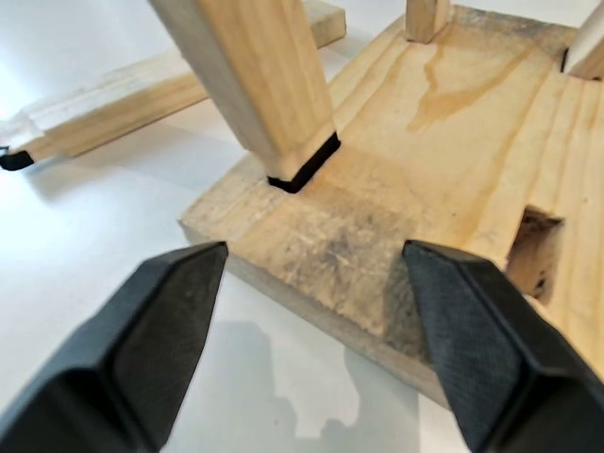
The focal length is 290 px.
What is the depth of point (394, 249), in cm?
10.1
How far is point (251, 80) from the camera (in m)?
0.085
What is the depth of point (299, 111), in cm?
10.7
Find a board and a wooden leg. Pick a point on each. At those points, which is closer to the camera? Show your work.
Board: pixel (470, 151), depth ≈ 12.4 cm
Wooden leg: pixel (250, 51), depth ≈ 8.1 cm
Compare the depths: 8.1 < 12.4
Closer to the camera: wooden leg
